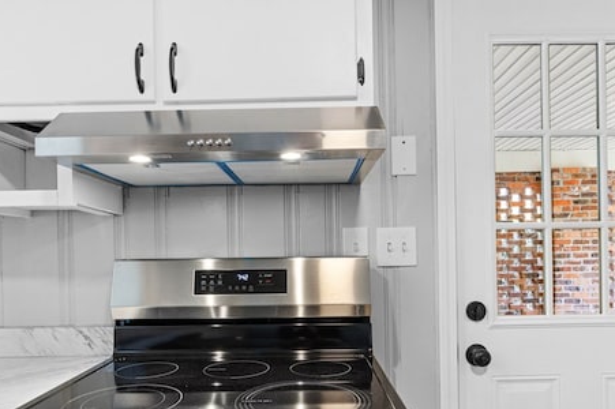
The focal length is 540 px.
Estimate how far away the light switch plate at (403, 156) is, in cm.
168.8
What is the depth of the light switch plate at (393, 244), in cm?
169.4
